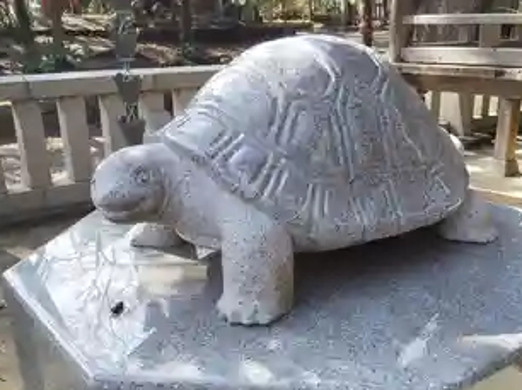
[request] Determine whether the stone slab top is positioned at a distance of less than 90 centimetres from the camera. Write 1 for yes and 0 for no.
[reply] 0
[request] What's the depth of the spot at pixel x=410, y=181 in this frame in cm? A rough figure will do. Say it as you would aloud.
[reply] one hundred sixty-five centimetres
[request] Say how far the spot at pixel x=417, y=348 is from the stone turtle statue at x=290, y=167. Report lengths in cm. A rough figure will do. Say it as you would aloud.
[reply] thirty-five centimetres
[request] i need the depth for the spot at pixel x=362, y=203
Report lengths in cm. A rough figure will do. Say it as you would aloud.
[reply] one hundred fifty-nine centimetres
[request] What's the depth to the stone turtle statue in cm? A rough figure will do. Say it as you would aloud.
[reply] one hundred fifty-six centimetres
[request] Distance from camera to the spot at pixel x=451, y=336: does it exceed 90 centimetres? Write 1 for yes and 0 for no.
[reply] 1
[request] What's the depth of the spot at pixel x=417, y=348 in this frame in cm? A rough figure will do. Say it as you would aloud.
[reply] one hundred fifty-three centimetres
